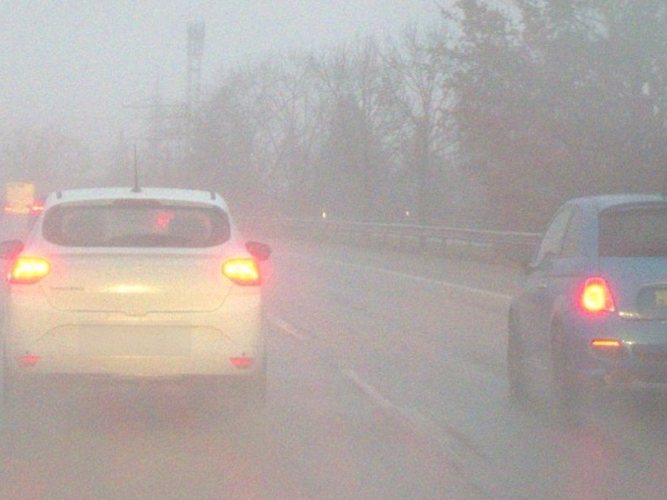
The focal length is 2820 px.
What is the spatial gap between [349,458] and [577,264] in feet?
7.50

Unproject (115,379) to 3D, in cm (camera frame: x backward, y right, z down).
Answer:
(-1702, -131, 78)

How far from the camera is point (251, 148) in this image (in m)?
17.1

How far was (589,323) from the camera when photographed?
1821cm

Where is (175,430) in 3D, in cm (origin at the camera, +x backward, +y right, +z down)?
(-1700, -95, 108)

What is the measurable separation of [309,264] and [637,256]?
226 centimetres

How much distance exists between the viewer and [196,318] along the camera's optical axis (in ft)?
55.9

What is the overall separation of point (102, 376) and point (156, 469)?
2.11 feet

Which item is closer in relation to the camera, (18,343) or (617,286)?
(18,343)

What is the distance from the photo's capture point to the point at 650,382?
59.2 ft

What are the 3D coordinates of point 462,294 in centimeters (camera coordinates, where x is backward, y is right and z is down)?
(-1815, 83, 28)

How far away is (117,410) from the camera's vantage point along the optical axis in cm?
1698

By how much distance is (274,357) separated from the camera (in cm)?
1716

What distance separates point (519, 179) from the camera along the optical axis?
1819 centimetres

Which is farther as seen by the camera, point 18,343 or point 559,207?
point 559,207

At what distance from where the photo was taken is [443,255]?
18.2 m

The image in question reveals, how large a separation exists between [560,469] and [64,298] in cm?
340

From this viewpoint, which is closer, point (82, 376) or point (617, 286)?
point (82, 376)

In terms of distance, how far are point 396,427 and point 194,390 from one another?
165 cm

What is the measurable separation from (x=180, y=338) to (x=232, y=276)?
1.66 feet

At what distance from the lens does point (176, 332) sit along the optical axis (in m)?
17.0
